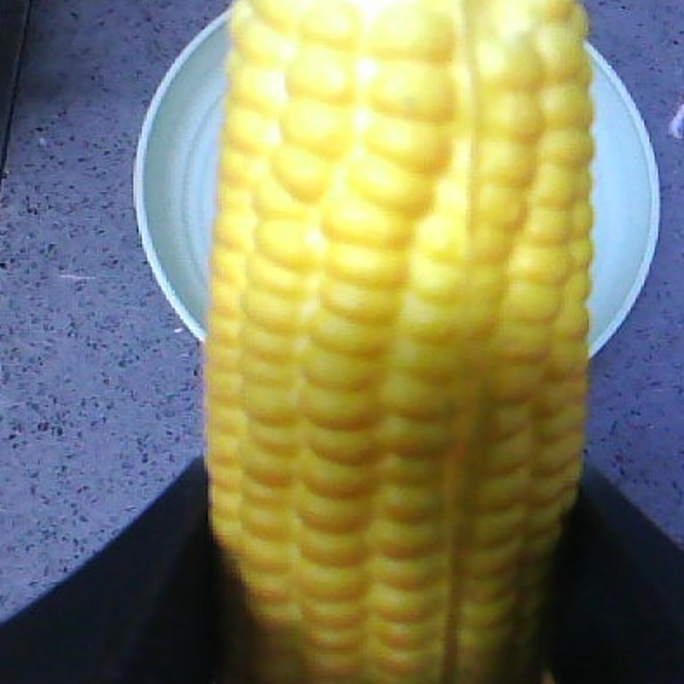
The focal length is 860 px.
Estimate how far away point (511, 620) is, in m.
0.098
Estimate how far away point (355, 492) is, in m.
0.088
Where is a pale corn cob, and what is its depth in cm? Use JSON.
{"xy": [399, 326], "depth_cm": 8.3}
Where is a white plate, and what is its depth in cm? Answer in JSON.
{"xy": [179, 144], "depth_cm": 33.0}
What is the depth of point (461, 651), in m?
0.096
